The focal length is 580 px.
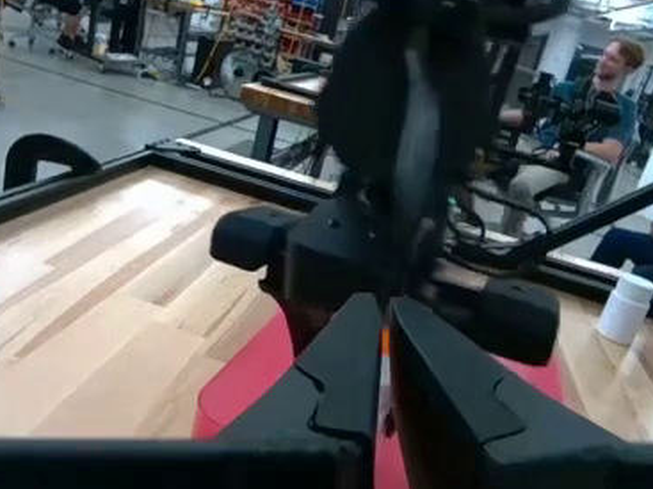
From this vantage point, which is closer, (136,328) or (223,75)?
(136,328)

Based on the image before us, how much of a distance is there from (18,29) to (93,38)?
60.9 cm

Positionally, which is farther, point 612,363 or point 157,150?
point 157,150

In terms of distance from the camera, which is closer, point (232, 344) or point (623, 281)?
point (232, 344)

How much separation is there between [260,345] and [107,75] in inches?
190.77

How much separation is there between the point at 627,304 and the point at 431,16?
521 mm

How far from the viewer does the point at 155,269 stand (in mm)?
527

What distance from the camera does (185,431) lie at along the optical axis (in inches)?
13.71

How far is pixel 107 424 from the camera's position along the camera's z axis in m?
0.338

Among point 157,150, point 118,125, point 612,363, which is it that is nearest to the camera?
point 612,363

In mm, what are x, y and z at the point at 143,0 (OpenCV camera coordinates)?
(-1444, -1920, 4490)

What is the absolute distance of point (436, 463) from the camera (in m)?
0.080

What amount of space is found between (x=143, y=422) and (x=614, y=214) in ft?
1.950

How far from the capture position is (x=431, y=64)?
0.665ft

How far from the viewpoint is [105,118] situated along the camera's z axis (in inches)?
153.70

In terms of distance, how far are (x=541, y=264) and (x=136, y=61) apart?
14.695ft

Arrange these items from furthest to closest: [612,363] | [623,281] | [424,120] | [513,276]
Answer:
[513,276] → [623,281] → [612,363] → [424,120]

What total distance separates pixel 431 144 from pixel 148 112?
4326 millimetres

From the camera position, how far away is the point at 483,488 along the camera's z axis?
0.210 ft

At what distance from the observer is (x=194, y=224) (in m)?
0.641

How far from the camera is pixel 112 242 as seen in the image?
0.550 meters

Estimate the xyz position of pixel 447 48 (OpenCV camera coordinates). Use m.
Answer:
(0.043, -0.069, 0.201)

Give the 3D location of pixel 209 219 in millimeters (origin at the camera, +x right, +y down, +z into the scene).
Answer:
(-135, -29, 668)
